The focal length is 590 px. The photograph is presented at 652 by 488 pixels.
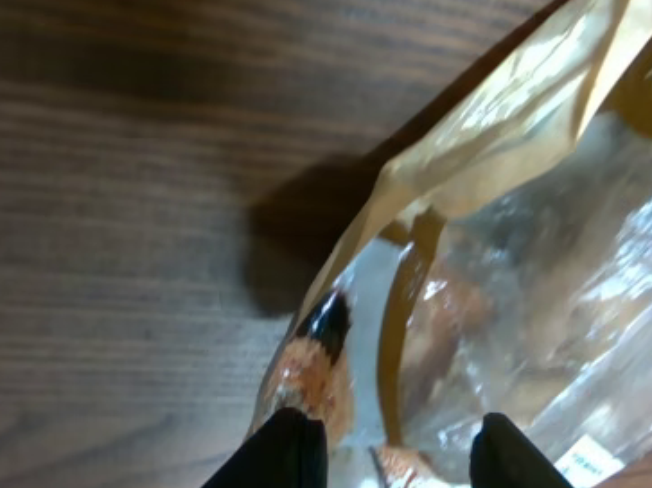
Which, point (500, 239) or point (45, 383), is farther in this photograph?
point (45, 383)

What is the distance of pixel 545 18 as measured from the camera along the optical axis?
0.374 feet

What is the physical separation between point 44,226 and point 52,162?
0.049ft

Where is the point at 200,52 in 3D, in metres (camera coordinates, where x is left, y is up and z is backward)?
(0.023, 0.036, -0.113)

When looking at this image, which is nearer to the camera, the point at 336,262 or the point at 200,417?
the point at 336,262

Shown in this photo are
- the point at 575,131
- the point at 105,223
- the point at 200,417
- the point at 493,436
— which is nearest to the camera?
the point at 493,436

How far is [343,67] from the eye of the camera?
0.116 m

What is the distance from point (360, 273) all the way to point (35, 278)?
7.6cm

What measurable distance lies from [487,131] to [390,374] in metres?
0.050

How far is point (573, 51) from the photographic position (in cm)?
10.9

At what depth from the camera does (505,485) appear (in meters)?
0.072

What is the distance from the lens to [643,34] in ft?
0.339

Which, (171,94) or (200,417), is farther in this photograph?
(200,417)

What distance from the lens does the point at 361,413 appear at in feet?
0.363

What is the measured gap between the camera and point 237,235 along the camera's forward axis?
5.21 inches

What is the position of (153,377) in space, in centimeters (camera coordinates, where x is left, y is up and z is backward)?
(4.2, -3.3, -14.9)

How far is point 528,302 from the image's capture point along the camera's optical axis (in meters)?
0.105

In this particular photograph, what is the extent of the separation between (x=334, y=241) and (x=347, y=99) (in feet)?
0.108

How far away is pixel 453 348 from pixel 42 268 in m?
0.089

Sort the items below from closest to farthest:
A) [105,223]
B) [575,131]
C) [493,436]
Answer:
[493,436] < [575,131] < [105,223]

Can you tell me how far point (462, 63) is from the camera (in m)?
0.117

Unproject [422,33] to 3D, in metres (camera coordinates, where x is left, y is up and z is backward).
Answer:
(-0.019, 0.042, -0.114)

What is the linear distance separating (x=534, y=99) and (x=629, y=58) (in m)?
0.019
